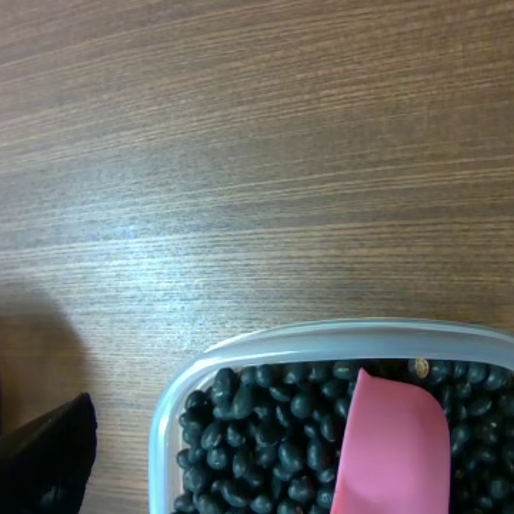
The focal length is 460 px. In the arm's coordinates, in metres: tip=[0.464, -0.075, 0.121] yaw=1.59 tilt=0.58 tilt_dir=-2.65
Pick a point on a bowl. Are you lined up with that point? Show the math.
Bowl: pixel (340, 340)
Where the gripper would land: (380, 372)
Gap right in the picture ≈ -0.013 m
Gap up in the picture ≈ 0.011 m
Picture right, in the arm's axes = (cos(yaw), sin(yaw)) = (cos(1.59), sin(1.59)) = (-0.019, 1.000)
Picture up, in the arm's axes = (-sin(yaw), cos(yaw)) = (-1.000, -0.019)
Move = gap right × picture right + gap up × picture up = -0.013 × (-0.019, 1.000) + 0.011 × (-1.000, -0.019) = (-0.011, -0.013) m
Target = tip + move = (0.464, -0.075) + (-0.011, -0.013) = (0.453, -0.088) m
Length of the move = √((-0.011)² + (-0.013)²) = 0.017 m
Lined up (within 0.02 m)? 0.017 < 0.02, so yes
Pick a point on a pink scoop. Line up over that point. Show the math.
Pink scoop: pixel (393, 464)
Where the gripper would land: (380, 372)
Gap right in the picture ≈ 0.007 m
Gap up in the picture ≈ -0.025 m
Picture right, in the arm's axes = (cos(yaw), sin(yaw)) = (cos(1.59), sin(1.59)) = (-0.019, 1.000)
Picture up, in the arm's axes = (-sin(yaw), cos(yaw)) = (-1.000, -0.019)
Move = gap right × picture right + gap up × picture up = 0.007 × (-0.019, 1.000) + (-0.025) × (-1.000, -0.019) = (0.025, 0.007) m
Target = tip + move = (0.464, -0.075) + (0.025, 0.007) = (0.489, -0.068) m
Length of the move = √(0.025² + 0.007²) = 0.026 m
Lined up to begin with (within 0.02 m)? 0.026 ≥ 0.02, so no
